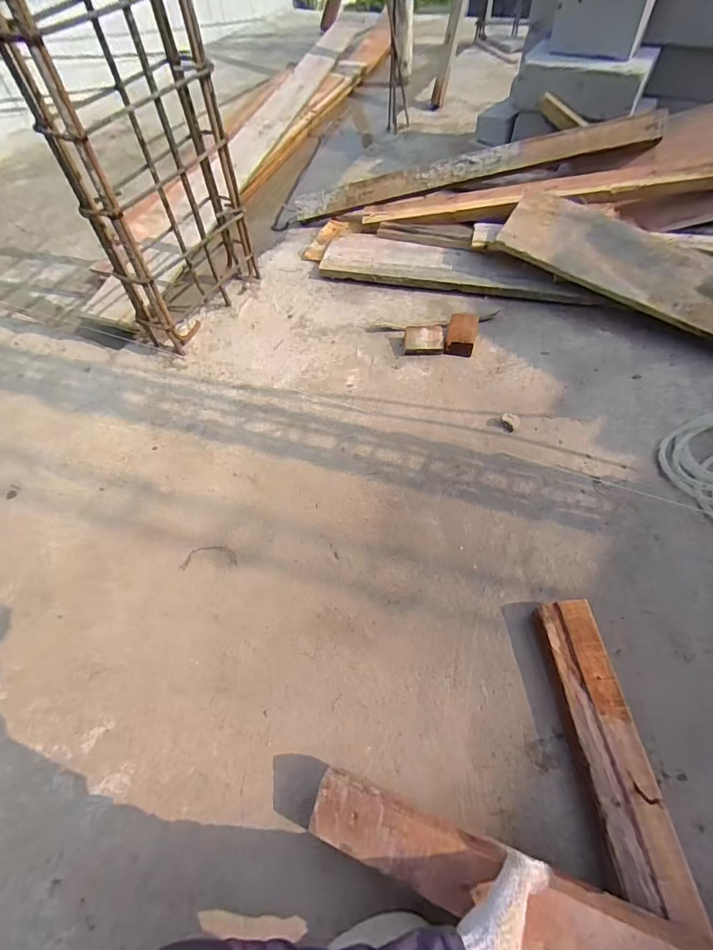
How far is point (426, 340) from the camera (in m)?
0.922
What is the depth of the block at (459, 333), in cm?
93.9
